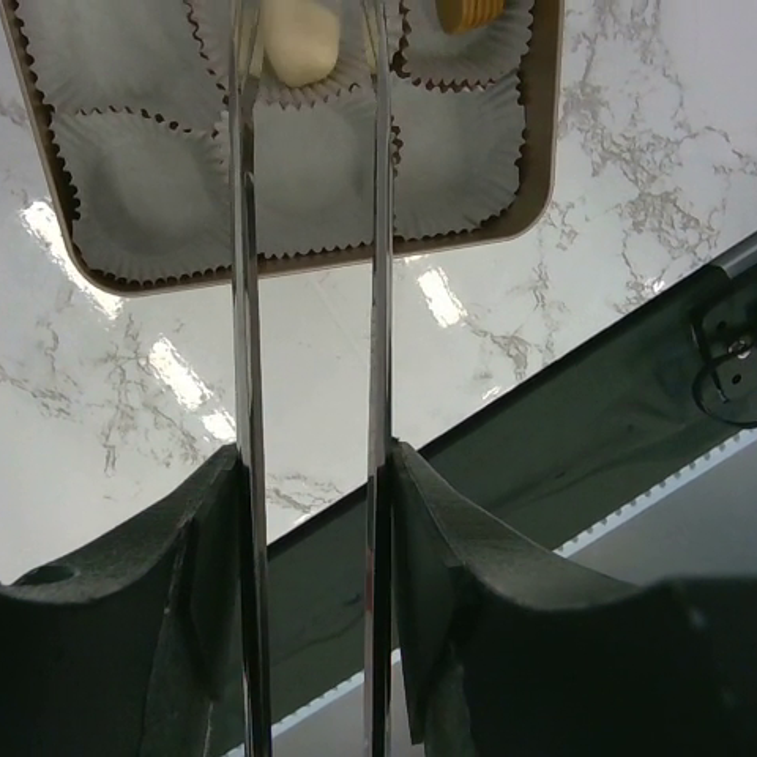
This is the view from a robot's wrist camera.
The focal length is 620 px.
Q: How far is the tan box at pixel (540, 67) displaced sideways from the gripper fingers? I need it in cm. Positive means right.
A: 8.5
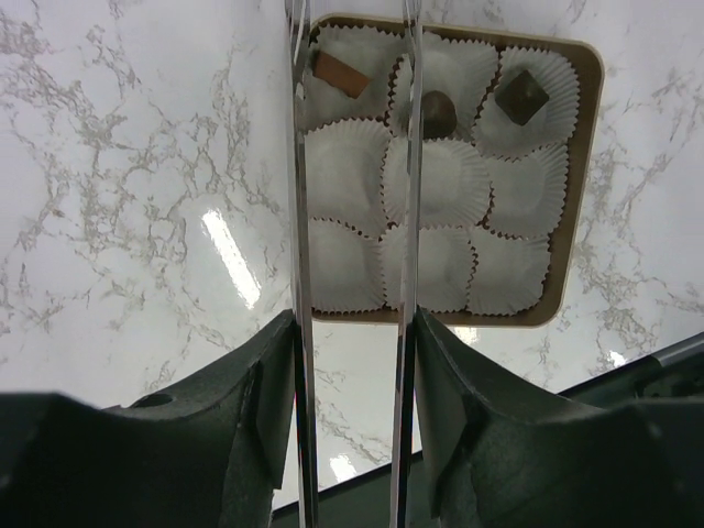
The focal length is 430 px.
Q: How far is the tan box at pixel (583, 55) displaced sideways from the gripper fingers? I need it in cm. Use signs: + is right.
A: 14.1
